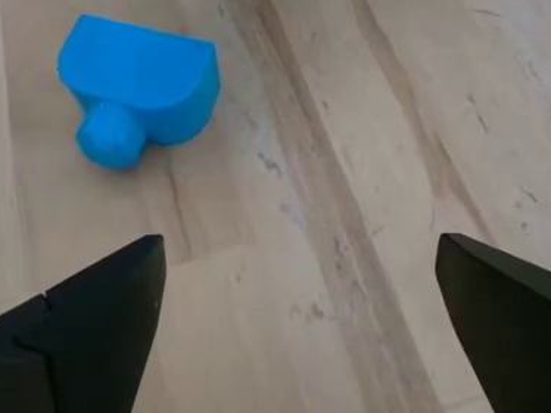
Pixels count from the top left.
Query: How far should the jaws open to grab the brick in millimeters? Tell me briefly.
Result: 62 mm, roughly.
